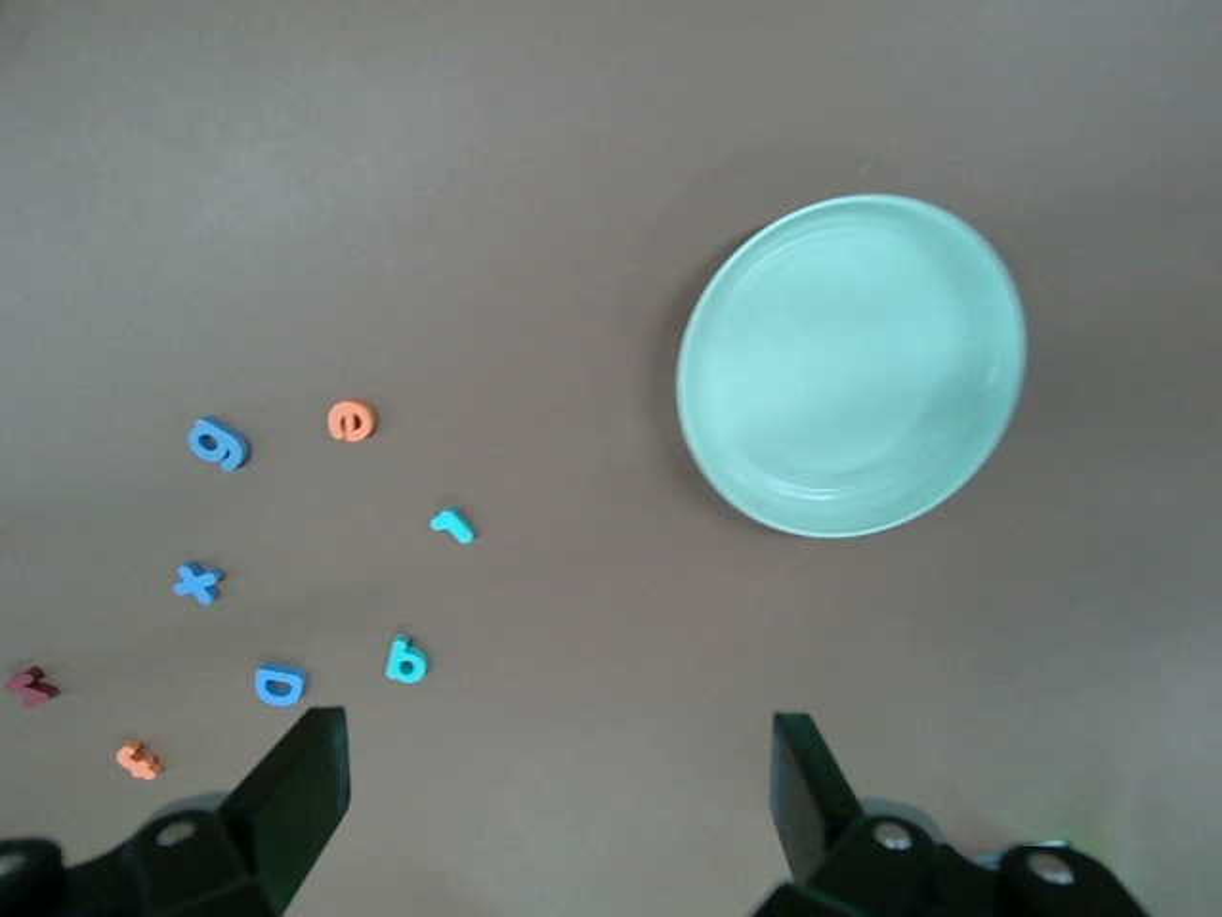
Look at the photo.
the blue plate span across - 20.0 centimetres.
the blue plate depth from viewpoint - 44.2 centimetres.
